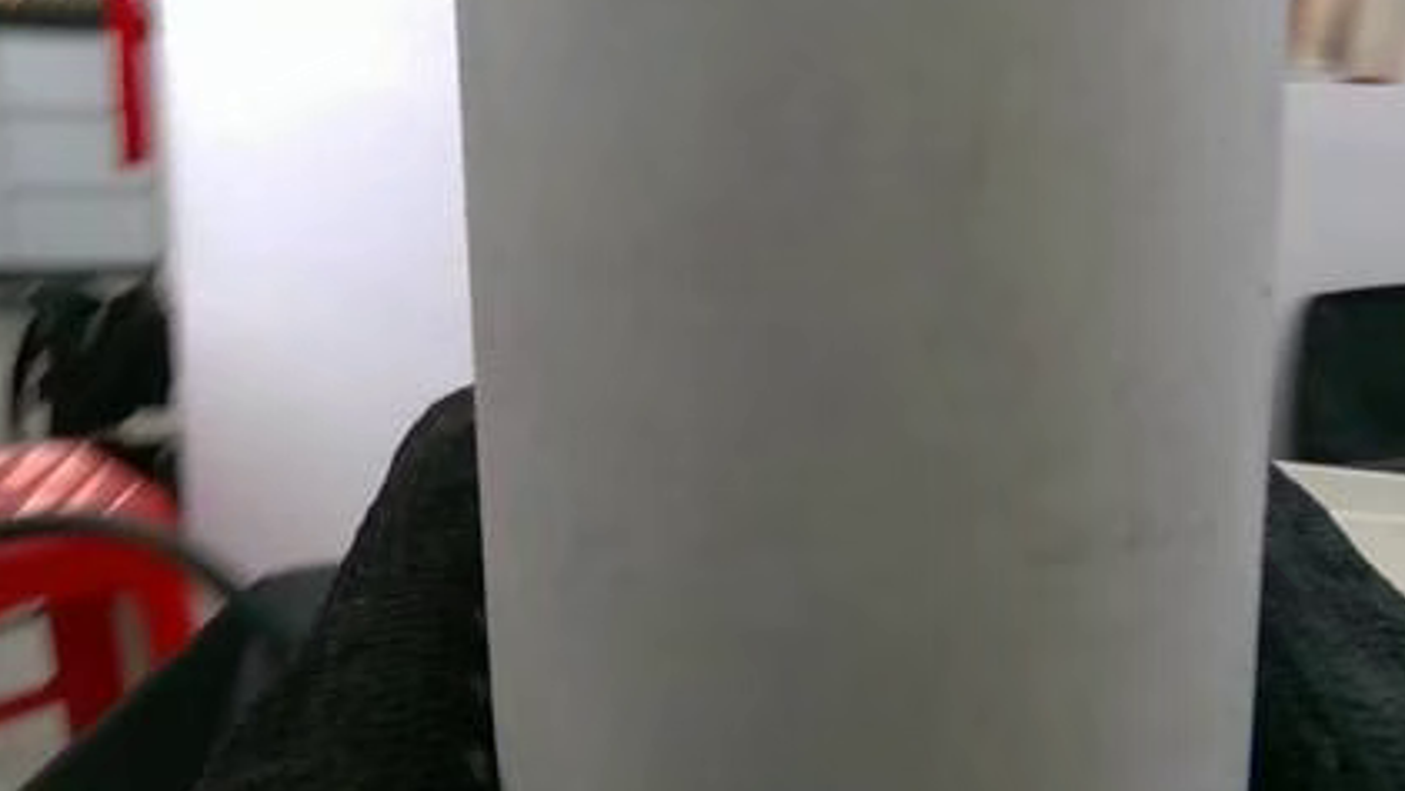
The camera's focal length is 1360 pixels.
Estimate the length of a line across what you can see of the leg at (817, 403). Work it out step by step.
Real size ≈ 3.4 cm
Edge pixels: (478, 403), (1269, 403)
Size in the image = 1269 - 478 = 791 px
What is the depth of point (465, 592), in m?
0.066
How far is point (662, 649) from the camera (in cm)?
5.4
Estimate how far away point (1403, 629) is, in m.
0.065
